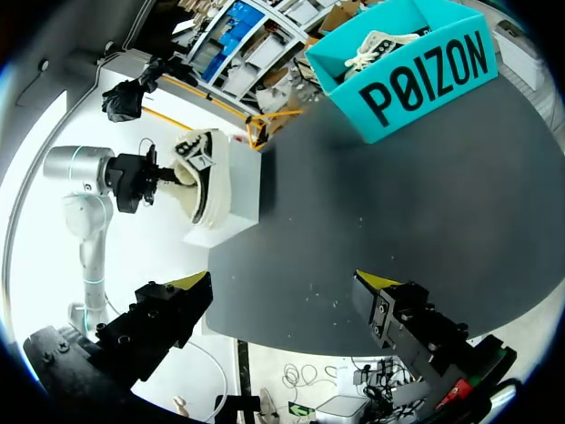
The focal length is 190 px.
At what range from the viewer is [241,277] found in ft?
1.860

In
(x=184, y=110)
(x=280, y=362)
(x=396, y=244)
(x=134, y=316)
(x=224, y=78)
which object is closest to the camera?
(x=134, y=316)

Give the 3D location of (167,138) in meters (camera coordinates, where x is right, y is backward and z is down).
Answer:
(-1.166, -1.601, -0.737)

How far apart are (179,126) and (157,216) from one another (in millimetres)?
780

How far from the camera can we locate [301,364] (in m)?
1.040

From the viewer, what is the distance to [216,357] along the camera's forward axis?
1.295m

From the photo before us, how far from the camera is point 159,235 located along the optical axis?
134.1cm

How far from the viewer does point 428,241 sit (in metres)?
0.226

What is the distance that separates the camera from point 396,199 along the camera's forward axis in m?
0.288

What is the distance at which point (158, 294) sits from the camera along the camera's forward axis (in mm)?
69

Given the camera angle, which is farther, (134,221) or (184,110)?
(184,110)

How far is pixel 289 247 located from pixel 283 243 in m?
0.026

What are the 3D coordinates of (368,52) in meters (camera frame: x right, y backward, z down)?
(0.201, -0.295, -0.369)

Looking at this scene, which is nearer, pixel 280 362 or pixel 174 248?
pixel 280 362

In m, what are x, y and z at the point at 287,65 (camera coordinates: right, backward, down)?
(0.055, -1.915, -1.837)

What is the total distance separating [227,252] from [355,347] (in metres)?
0.542

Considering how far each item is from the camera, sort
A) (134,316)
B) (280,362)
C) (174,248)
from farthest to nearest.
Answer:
(174,248)
(280,362)
(134,316)

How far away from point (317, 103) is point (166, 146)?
1656 mm

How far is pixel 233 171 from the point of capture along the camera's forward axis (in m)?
0.584

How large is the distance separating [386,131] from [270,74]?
2.430m

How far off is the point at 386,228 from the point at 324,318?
200mm

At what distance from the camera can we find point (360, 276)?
10.2 cm

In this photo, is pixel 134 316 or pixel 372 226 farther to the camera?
pixel 372 226
